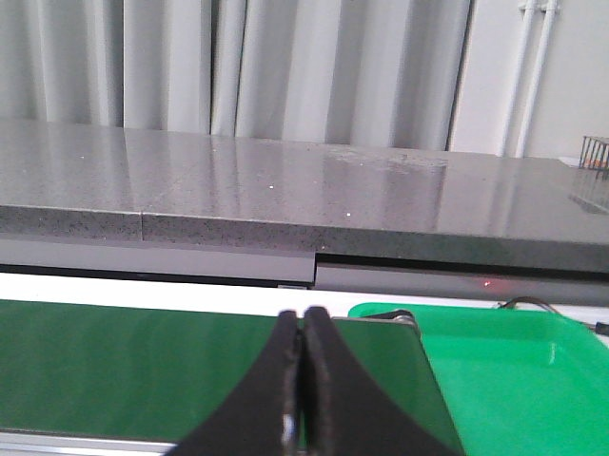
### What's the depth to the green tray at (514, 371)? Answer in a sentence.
It's about 19.2 inches away.

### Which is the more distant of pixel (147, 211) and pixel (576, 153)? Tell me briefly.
Pixel (576, 153), I'd say.

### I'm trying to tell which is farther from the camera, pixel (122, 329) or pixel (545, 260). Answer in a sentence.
I'd go with pixel (545, 260).

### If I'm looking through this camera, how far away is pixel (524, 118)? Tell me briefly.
Somewhere near 45.9 inches.

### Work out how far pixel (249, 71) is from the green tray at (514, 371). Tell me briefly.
Somewhere around 34.4 inches.

